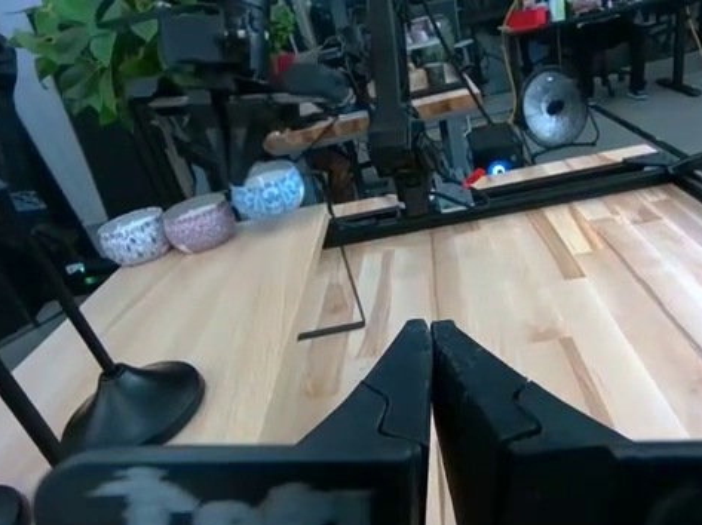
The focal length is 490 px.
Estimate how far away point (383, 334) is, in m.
0.514
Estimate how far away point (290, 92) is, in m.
0.412
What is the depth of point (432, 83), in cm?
181.5
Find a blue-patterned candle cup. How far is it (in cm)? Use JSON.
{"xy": [267, 197], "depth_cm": 47.1}
